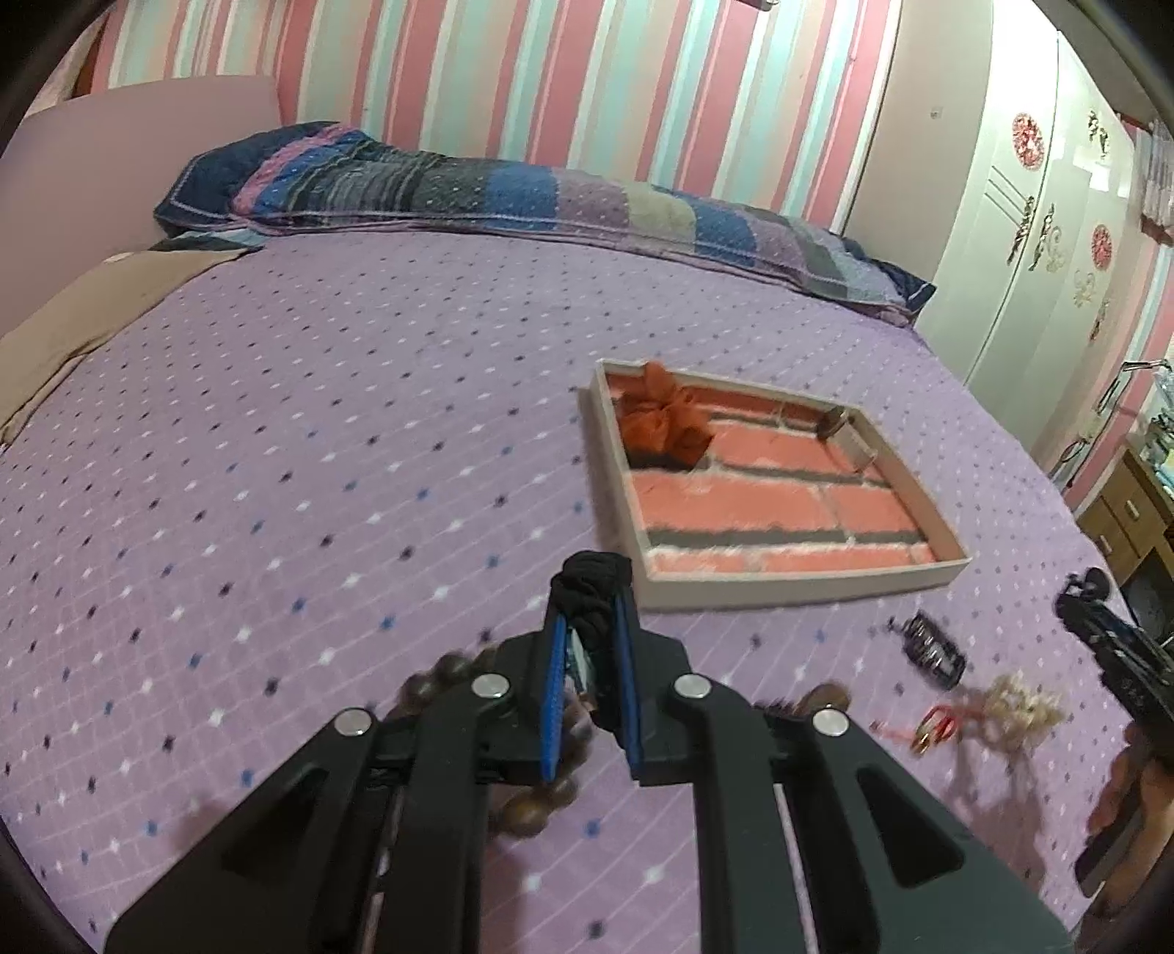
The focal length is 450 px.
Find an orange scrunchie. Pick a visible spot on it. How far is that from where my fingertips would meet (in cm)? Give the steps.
Where the fingertips would meet: pixel (587, 599), depth ≈ 13.1 cm
Orange scrunchie: pixel (662, 422), depth ≈ 34.2 cm
Ahead = object depth - fingertip depth = 34.2 - 13.1 = 21.1 cm
Right of the fingertips ≈ 5.7 cm
Down from the fingertips ≈ -8.0 cm
Distance = √(ahead² + right² + down²) = √(21.1² + 5.7² + (-8.0)²) = 23.3 cm
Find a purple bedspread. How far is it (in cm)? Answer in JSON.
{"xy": [320, 475], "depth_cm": 28.3}
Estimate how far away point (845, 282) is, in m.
1.05
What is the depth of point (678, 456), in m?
0.35
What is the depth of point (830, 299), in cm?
104.6
